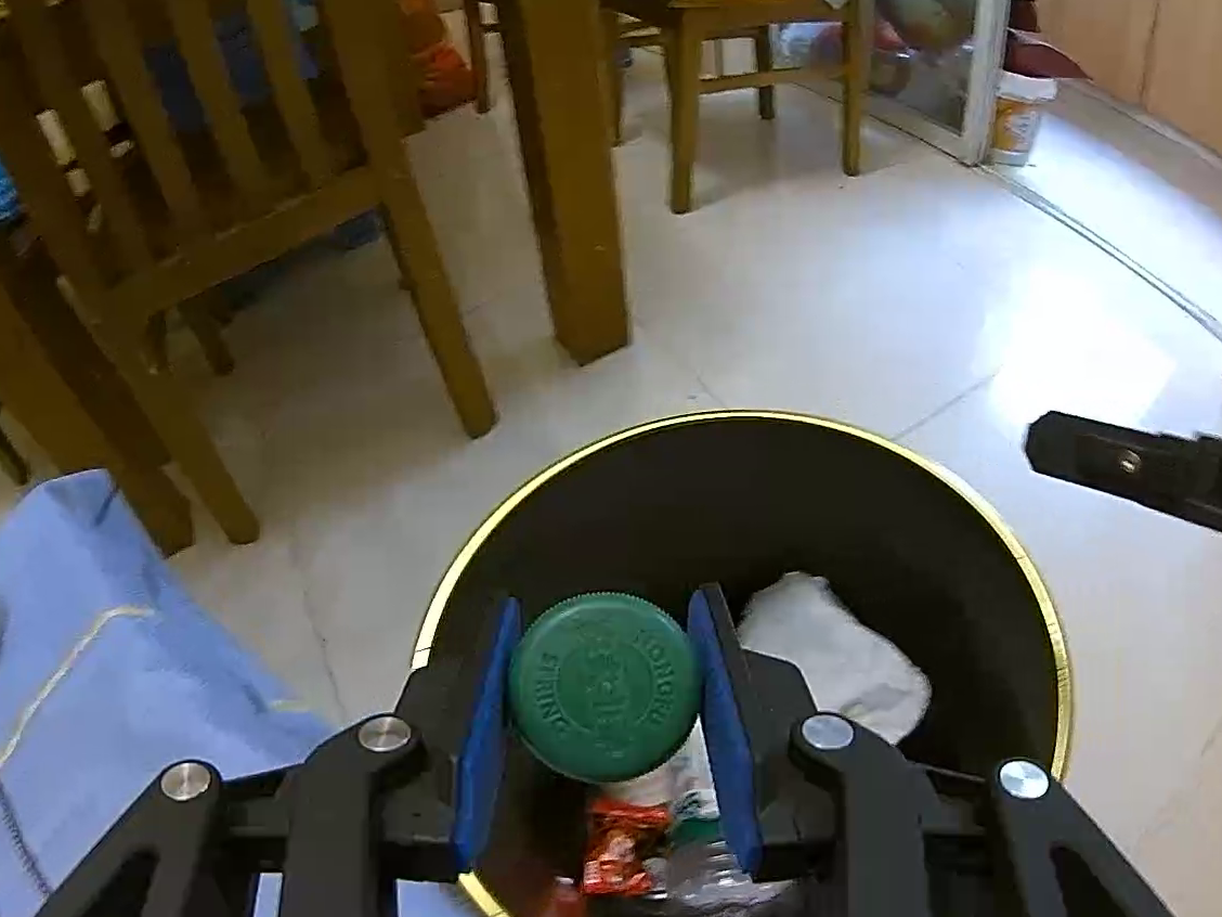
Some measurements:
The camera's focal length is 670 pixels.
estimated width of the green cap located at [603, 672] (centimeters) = 2.8
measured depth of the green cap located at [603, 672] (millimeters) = 94
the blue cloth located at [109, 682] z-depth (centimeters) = 19.2
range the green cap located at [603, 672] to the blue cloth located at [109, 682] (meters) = 0.219
